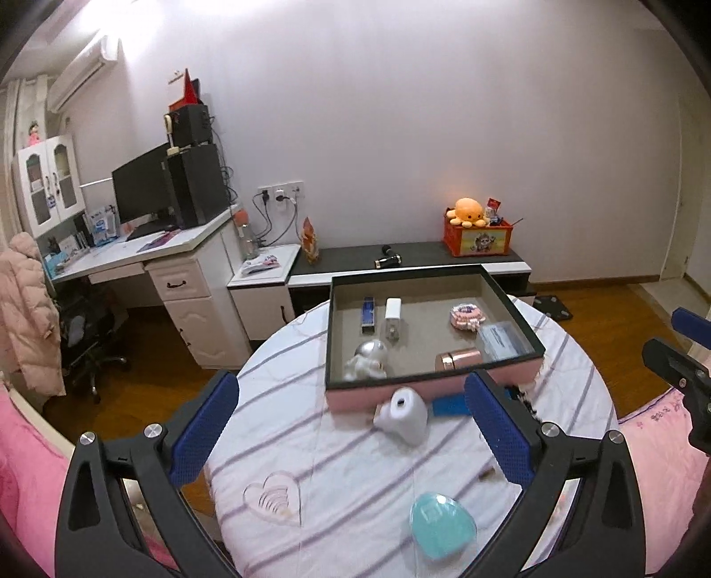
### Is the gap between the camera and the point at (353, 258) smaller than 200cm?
yes

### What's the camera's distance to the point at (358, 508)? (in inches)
approximately 8.1in

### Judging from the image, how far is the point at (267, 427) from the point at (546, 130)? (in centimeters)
approximately 179.8cm

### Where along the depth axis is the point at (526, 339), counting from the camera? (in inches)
approximately 12.4in

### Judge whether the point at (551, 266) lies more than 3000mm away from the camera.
no

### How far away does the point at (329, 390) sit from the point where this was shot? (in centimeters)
approximately 29.0cm

